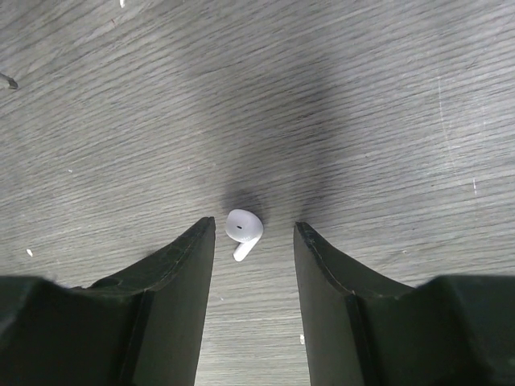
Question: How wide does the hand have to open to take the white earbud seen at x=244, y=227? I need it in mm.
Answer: 17 millimetres.

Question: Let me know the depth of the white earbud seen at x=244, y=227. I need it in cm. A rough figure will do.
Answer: 15 centimetres.

